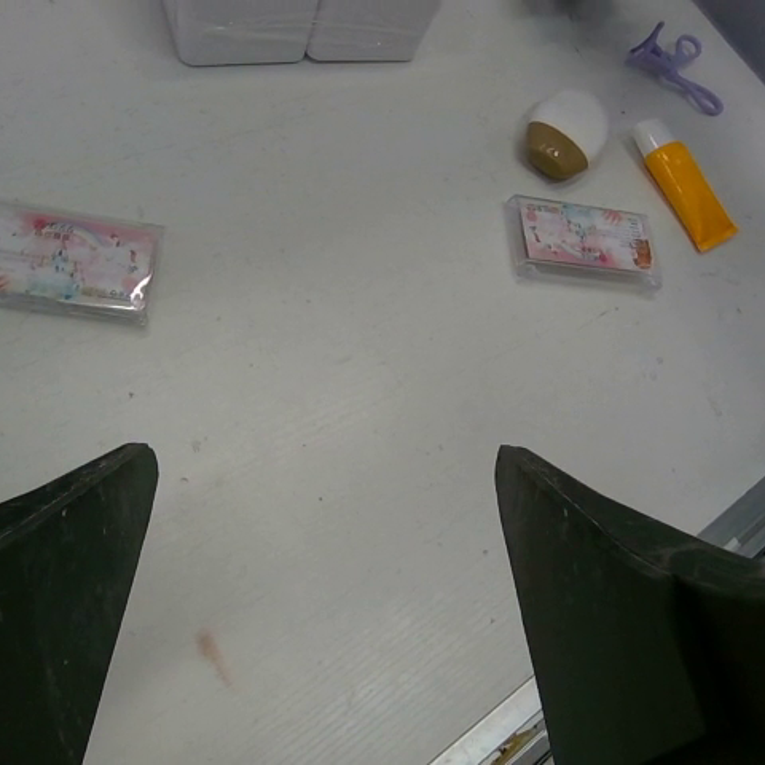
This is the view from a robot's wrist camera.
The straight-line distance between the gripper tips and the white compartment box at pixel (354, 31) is 40cm.
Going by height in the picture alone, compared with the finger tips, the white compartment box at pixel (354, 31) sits higher.
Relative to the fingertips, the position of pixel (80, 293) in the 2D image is higher.
